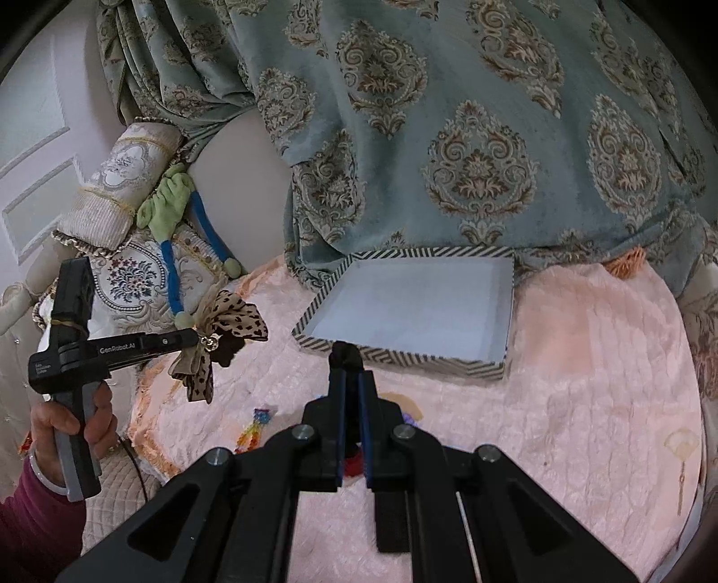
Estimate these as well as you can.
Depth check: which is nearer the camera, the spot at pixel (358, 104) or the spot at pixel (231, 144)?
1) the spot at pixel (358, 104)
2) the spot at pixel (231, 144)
1

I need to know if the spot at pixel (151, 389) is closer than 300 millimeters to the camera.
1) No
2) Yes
1

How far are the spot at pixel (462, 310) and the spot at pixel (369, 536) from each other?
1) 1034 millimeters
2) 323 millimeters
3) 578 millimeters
2

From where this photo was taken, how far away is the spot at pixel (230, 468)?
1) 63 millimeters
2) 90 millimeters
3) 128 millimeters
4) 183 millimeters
1

